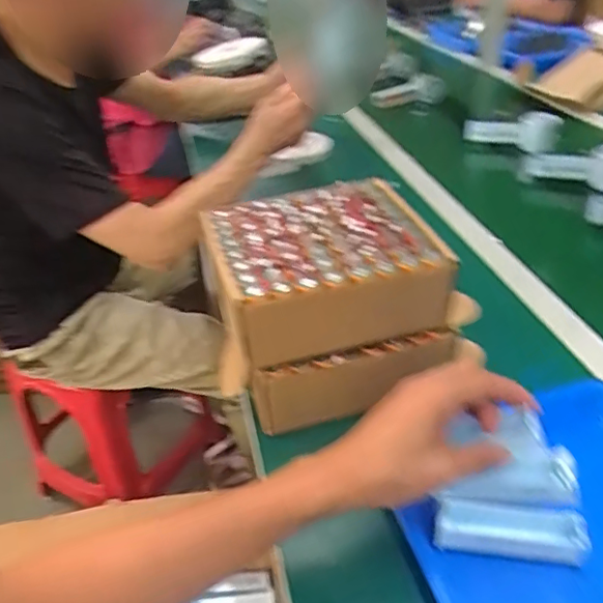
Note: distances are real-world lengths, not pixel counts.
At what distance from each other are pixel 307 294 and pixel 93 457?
3.685ft

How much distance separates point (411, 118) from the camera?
1.292 meters

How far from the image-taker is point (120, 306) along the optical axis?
1.012m

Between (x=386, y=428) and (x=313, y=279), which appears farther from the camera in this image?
(x=313, y=279)

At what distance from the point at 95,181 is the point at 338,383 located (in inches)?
20.43

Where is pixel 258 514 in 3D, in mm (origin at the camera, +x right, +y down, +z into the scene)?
(-29, 144, 395)

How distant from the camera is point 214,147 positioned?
4.357ft

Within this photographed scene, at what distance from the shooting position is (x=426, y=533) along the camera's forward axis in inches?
17.24

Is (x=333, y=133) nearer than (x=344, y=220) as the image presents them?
No

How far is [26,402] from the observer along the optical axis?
1.381 meters

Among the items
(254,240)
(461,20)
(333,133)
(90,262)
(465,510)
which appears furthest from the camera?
(461,20)

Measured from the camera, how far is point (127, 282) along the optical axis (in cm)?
119.1

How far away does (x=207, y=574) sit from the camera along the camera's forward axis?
15.60 inches

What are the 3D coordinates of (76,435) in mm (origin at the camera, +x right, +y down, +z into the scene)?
(-537, 320, 1393)

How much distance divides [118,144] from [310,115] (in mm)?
1058

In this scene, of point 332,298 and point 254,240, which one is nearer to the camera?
point 332,298

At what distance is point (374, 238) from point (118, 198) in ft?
1.486

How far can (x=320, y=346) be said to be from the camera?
0.517m

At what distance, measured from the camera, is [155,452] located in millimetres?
1521

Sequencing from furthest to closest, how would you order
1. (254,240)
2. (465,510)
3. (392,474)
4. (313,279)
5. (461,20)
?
1. (461,20)
2. (254,240)
3. (313,279)
4. (465,510)
5. (392,474)

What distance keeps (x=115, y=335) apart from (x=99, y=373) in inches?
2.92

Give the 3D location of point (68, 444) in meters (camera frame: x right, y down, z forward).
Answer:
(-0.552, 0.341, 1.388)

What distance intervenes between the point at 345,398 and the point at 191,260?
75.2 centimetres
